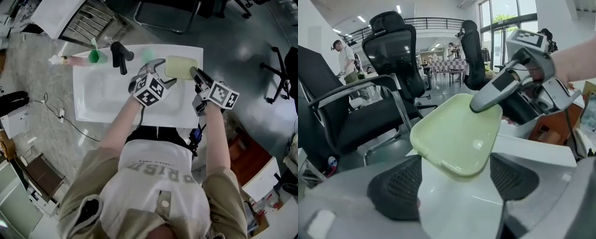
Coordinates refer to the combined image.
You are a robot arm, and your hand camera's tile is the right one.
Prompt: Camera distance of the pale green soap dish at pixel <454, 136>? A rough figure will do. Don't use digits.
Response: Eleven centimetres.

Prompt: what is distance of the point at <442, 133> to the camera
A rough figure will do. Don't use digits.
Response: Eleven centimetres.

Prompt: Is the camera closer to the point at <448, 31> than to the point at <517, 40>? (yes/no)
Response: No.

